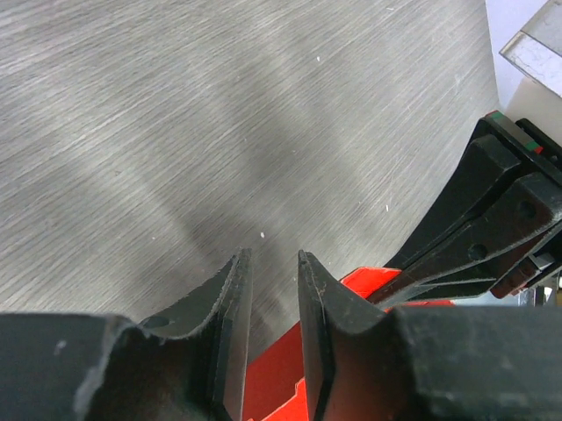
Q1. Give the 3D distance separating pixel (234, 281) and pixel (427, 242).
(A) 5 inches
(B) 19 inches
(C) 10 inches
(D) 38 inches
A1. (A) 5 inches

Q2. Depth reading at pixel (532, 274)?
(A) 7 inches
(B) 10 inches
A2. (A) 7 inches

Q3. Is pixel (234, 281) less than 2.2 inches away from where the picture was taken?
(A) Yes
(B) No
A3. (B) No

